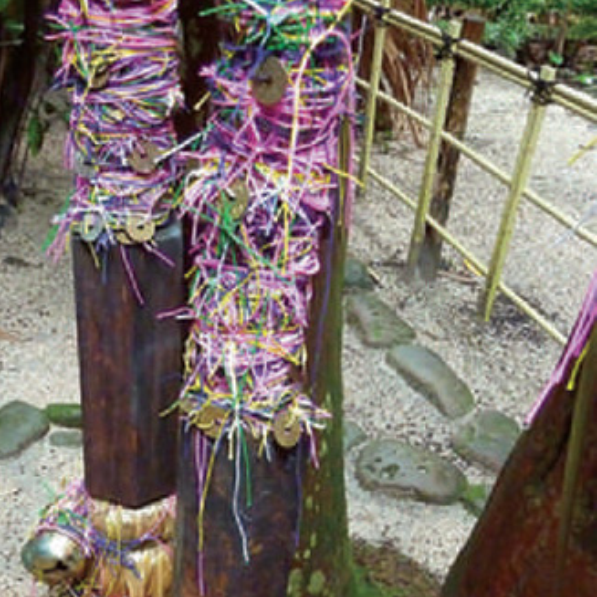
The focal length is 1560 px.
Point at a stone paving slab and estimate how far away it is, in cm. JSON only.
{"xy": [433, 378], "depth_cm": 322.4}
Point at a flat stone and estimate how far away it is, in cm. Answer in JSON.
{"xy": [409, 471], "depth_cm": 292.8}
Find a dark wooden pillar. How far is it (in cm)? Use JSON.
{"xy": [130, 366], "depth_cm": 197.9}
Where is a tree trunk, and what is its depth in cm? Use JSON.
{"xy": [322, 488], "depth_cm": 224.6}
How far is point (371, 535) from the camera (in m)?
2.75
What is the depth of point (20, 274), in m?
3.59
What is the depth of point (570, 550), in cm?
150.9
